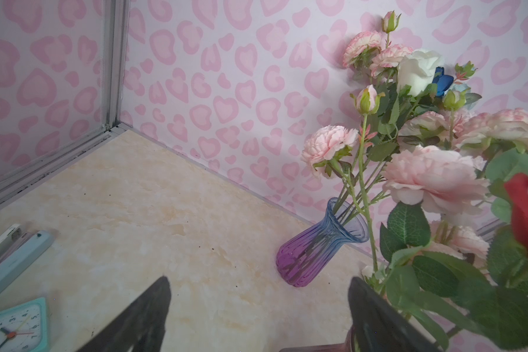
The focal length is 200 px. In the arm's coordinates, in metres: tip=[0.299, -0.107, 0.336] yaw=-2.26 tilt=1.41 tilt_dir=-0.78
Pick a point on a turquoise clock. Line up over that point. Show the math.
Turquoise clock: at (25, 330)
Going straight down, the gripper lands: below the picture
Offset right in the picture ≈ -0.156 m
Offset up in the picture ≈ 0.043 m
Picture right, in the arm's axes = (cos(yaw), sin(yaw)) = (cos(-2.26), sin(-2.26)) = (-0.636, -0.772)
Picture up, in the arm's axes = (-sin(yaw), cos(yaw)) = (0.772, -0.636)
Move = offset right × picture right + offset up × picture up = -0.156 × (-0.636, -0.772) + 0.043 × (0.772, -0.636) = (0.132, 0.093) m
Target = tip + move = (0.299, -0.107) + (0.132, 0.093) = (0.431, -0.014) m
Distance to move = √(0.132² + 0.093²) = 0.161 m
Lined up before the move (within 0.02 m)? 0.161 ≥ 0.02, so no
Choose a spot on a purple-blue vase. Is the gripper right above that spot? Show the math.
Purple-blue vase: at (304, 254)
Going straight down, the gripper lands: below the picture
Offset right in the picture ≈ 0.253 m
Offset up in the picture ≈ 0.215 m
Picture right, in the arm's axes = (cos(yaw), sin(yaw)) = (cos(-2.26), sin(-2.26)) = (-0.636, -0.772)
Picture up, in the arm's axes = (-sin(yaw), cos(yaw)) = (0.772, -0.636)
Move = offset right × picture right + offset up × picture up = 0.253 × (-0.636, -0.772) + 0.215 × (0.772, -0.636) = (0.005, -0.332) m
Target = tip + move = (0.299, -0.107) + (0.005, -0.332) = (0.304, -0.439) m
Distance to move = √(0.005² + (-0.332)²) = 0.332 m
Lined up (within 0.02 m)? 0.332 ≥ 0.02, so no
